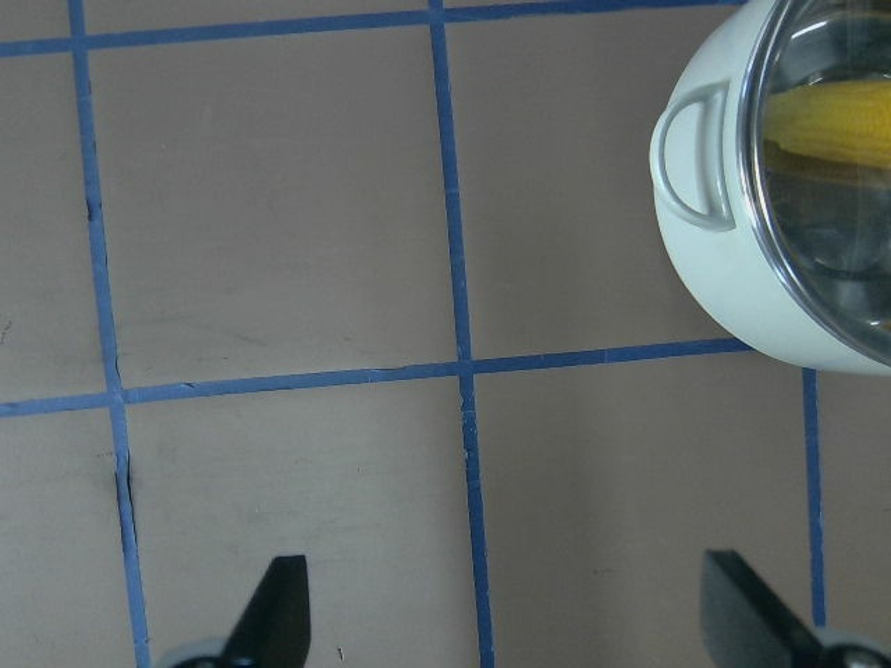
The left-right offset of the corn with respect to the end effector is 20 centimeters to the right.
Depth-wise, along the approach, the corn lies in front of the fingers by 21 centimeters.
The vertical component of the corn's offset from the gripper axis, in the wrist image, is 15 centimeters up.
